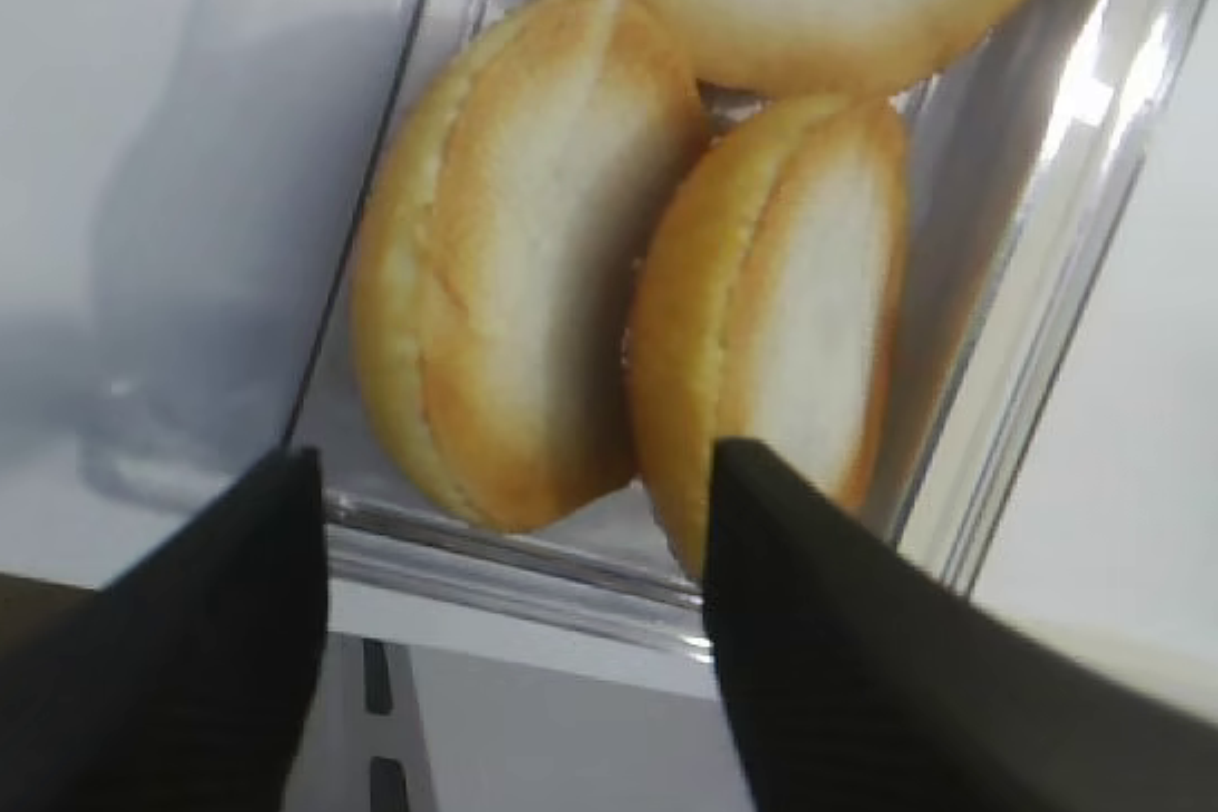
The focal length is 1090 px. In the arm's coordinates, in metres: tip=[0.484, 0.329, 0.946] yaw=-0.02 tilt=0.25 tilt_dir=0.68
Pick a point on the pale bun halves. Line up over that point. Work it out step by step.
Pale bun halves: at (527, 284)
Going straight down, the gripper lands at: (452, 438)
Gap right in the picture ≈ 0.015 m
Gap up in the picture ≈ 0.020 m
Picture right, in the arm's axes = (cos(yaw), sin(yaw)) = (cos(-0.02), sin(-0.02)) = (1.000, -0.020)
Picture up, in the arm's axes = (-sin(yaw), cos(yaw)) = (0.020, 1.000)
Move = gap right * picture right + gap up * picture up = 0.015 * (1.000, -0.020) + 0.020 * (0.020, 1.000) = (0.015, 0.020) m
Target = tip + move = (0.484, 0.329) + (0.015, 0.020) = (0.499, 0.349) m
Length of the move = sqrt(0.015^2 + 0.020^2) = 0.025 m
Lined up to begin with (within 0.02 m)? 0.025 >= 0.02, so no
